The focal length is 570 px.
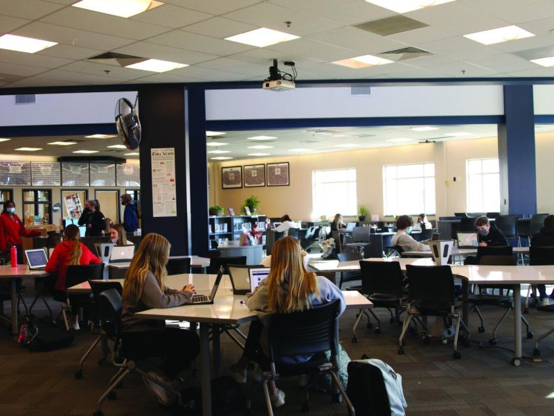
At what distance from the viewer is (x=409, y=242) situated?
7.67 metres

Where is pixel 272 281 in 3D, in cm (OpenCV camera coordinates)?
(-3, 47, 365)

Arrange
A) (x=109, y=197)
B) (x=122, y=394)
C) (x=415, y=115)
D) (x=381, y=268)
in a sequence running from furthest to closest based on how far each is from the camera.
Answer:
(x=109, y=197) > (x=415, y=115) > (x=381, y=268) > (x=122, y=394)

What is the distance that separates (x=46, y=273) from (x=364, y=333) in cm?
374

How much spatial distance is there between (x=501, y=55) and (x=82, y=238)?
7.40 meters

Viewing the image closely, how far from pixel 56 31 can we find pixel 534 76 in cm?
700

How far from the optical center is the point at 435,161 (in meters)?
17.8

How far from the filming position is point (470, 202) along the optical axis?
17.2 metres

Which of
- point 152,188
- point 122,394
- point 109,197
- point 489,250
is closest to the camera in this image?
point 122,394

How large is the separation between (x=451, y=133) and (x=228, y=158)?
816cm

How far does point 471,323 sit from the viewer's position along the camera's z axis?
6.66 m

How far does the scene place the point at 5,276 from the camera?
21.0 feet

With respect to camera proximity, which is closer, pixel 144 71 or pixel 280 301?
pixel 280 301

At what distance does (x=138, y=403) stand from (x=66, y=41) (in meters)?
3.98

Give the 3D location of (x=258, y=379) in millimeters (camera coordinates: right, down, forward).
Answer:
(-137, 1279, 4272)

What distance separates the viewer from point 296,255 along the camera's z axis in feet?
12.1

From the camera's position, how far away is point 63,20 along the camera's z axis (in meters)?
5.45

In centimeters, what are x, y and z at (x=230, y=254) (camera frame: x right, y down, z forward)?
(-88, 88, 1082)

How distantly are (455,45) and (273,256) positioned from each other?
4466 mm

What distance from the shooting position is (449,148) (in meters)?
17.6

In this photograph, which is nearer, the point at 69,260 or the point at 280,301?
the point at 280,301

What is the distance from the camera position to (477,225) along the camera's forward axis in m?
8.09

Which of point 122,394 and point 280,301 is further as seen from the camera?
point 122,394
